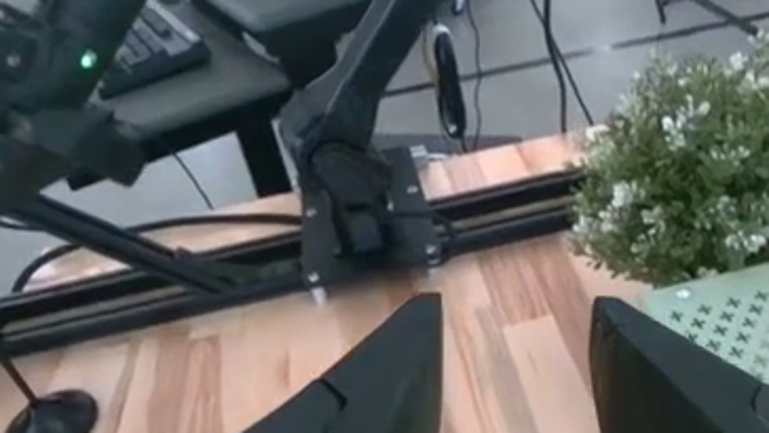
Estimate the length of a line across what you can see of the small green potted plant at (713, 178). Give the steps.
True size ≈ 13.2 cm
Endpoints: (686, 57), (734, 269)
Size in pixels = √((734 - 686)² + (269 - 57)²) = 217 px
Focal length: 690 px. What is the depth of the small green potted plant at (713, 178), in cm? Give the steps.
Distance = focal length · true size / size in pixels = 690 · 13.2 / 217 = 42.0 cm
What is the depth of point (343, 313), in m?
0.60
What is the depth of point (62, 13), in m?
0.44
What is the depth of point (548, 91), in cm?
274.9
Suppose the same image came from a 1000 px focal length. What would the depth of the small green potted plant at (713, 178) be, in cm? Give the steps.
Distance = focal length · true size / size in pixels = 1000 · 13.2 / 217 = 60.8 cm
